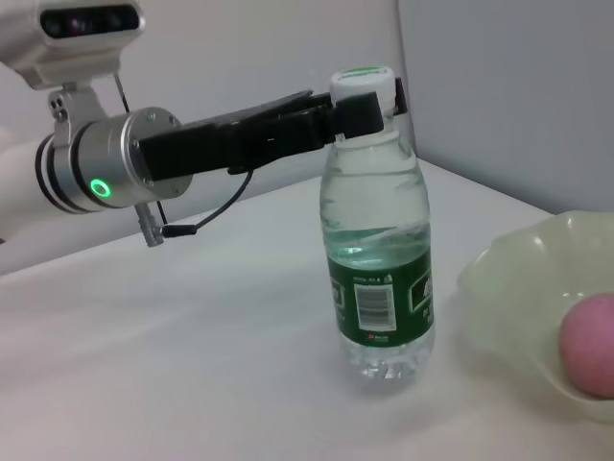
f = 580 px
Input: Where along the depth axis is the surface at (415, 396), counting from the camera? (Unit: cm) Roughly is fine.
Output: approximately 40 centimeters
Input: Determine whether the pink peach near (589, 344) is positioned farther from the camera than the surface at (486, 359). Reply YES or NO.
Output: NO
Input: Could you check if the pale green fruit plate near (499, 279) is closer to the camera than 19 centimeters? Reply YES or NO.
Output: NO
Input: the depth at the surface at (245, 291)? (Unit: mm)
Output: approximately 569 millimeters
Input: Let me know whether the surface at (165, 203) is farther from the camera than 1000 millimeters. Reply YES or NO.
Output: NO
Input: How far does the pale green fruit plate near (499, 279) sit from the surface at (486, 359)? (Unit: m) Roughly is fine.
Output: approximately 0.06 meters
